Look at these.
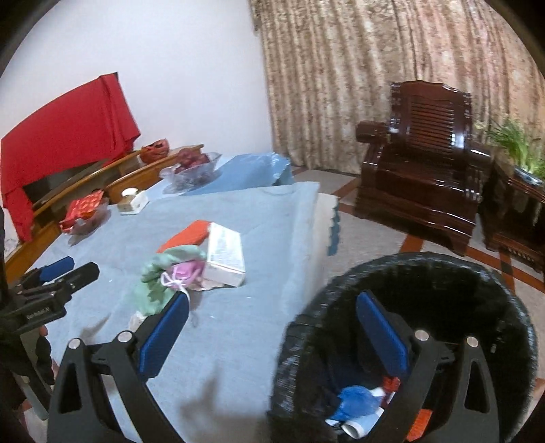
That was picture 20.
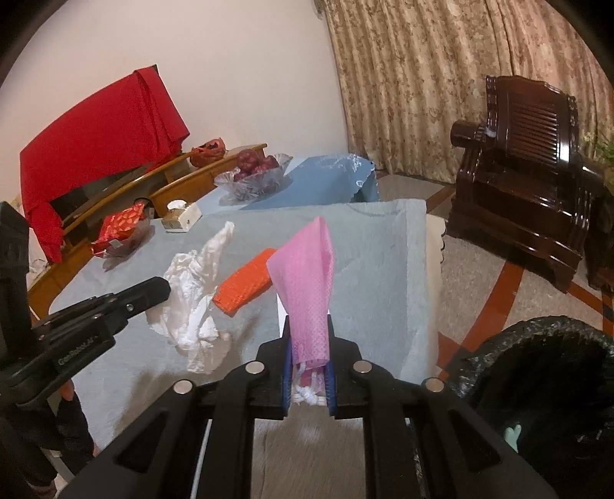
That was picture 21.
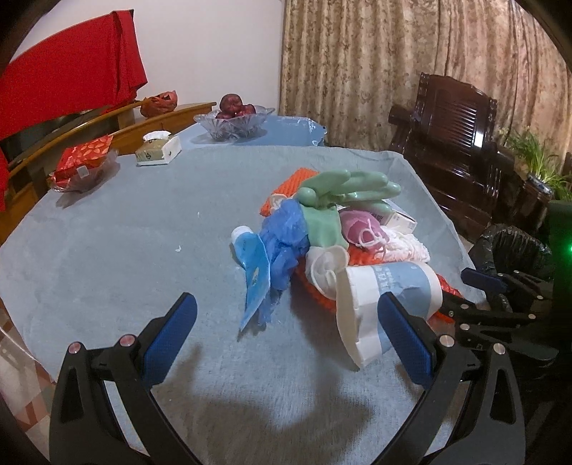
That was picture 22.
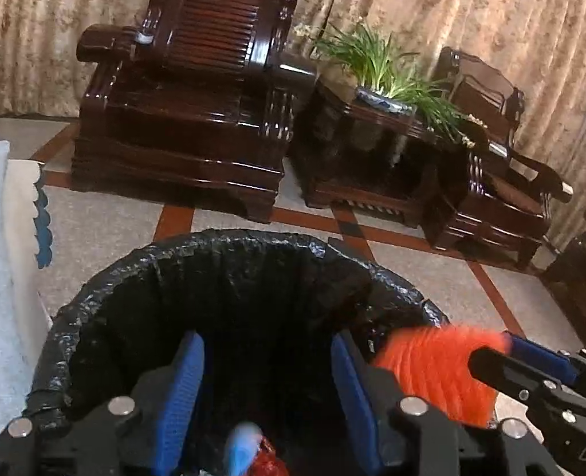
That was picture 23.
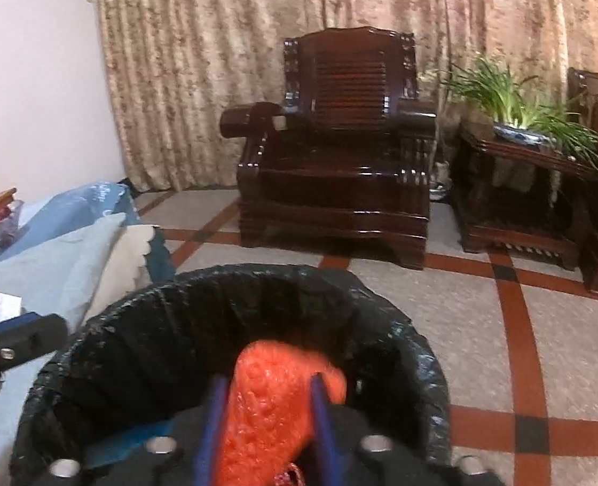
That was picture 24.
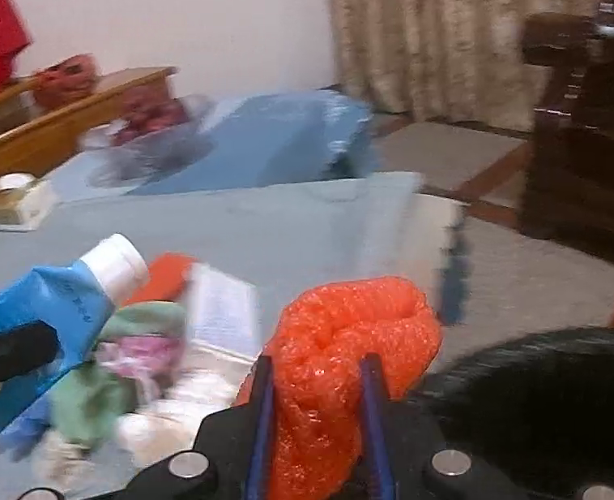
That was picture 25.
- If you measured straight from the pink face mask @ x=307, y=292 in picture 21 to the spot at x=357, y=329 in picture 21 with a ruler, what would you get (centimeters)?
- About 17.2 cm, straight-line.
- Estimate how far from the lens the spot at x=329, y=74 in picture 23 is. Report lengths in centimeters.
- That's 177.3 cm.
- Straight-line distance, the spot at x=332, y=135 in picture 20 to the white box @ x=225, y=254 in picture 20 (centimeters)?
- Roughly 214.1 cm in a straight line.
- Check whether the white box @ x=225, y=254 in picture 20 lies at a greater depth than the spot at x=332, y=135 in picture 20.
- No
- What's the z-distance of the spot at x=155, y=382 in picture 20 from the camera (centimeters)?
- Roughly 17.1 cm from the viewpoint.
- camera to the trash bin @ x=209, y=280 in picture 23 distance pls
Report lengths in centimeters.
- The camera is 30.9 cm from the trash bin @ x=209, y=280 in picture 23.
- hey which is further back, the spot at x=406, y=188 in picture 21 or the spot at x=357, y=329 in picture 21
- That would be the spot at x=406, y=188 in picture 21.
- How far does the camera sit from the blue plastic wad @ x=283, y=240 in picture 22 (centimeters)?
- The blue plastic wad @ x=283, y=240 in picture 22 sits about 18.5 cm away.
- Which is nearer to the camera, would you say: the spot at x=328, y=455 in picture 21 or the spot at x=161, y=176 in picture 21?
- The spot at x=328, y=455 in picture 21, it seems.
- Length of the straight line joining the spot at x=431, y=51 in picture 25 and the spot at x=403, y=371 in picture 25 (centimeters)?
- Around 240.1 cm.
